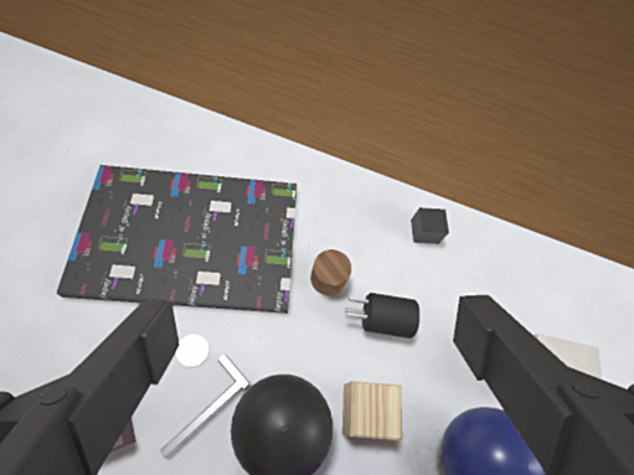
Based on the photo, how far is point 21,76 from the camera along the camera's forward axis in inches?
14.97

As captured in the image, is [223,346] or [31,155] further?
[31,155]

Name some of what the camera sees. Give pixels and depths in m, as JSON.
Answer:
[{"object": "ball", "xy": [282, 429], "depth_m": 0.201}, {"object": "cylinder", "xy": [330, 272], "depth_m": 0.291}, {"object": "coin", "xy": [192, 350], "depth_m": 0.275}, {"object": "hex key", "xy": [209, 409], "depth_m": 0.253}, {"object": "cube", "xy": [372, 411], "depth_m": 0.240}, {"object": "plug", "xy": [387, 315], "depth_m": 0.279}]

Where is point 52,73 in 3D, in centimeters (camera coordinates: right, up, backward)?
(-27.9, 17.2, -38.7)

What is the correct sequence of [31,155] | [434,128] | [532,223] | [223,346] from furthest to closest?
[434,128], [532,223], [31,155], [223,346]

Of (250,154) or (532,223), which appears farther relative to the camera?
(532,223)

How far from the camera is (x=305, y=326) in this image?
0.296 metres

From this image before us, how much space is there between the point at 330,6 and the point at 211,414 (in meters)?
2.265

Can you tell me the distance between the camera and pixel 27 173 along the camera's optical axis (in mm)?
331

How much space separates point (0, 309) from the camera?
274 millimetres

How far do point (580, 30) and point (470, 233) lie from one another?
258.5cm

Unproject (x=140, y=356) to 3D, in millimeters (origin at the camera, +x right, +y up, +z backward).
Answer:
(-47, -32, -94)

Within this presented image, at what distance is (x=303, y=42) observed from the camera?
1894 mm

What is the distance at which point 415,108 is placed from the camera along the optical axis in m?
1.775

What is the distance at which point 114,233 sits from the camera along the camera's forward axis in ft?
0.995

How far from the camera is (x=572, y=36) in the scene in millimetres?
2173

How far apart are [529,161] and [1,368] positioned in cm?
193.0

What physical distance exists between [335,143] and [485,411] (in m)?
1.483
